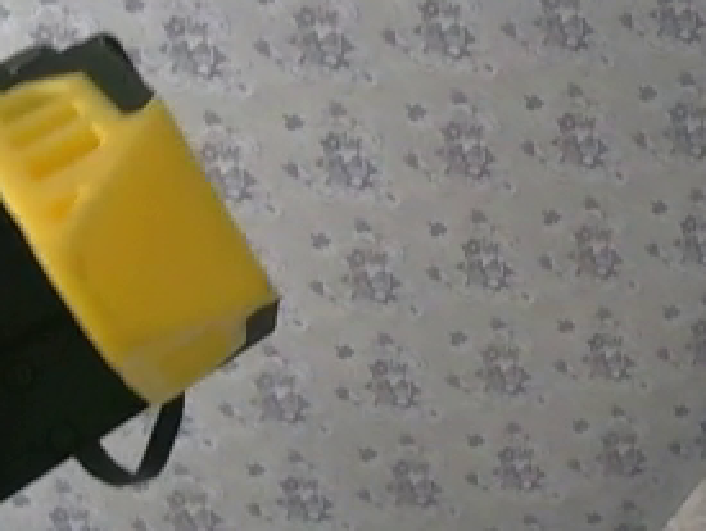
Please tell me the depth of the point at (437, 424) as seen from the camera. Reply in plain English. About 78.4 centimetres.
How far is the point at (697, 98) from where the picture was taken? Reply in plain English. About 74.6 centimetres.
What's the depth to the point at (447, 519)? Reply in plain English. Roughly 80.3 centimetres from the viewpoint.
Could you estimate how far the point at (327, 139) is from the camera? Reply in plain English. Its depth is about 72.8 centimetres.
Can you estimate how far the point at (293, 262) is from the point at (219, 314)? Reply in plain English. approx 60.6 centimetres
quick check: the point at (293, 262) or the point at (26, 393) closer to cam? Reply in plain English. The point at (26, 393) is nearer.
I'd like the distance from the camera to the point at (219, 314). Reply in plain English. About 14.0 centimetres.
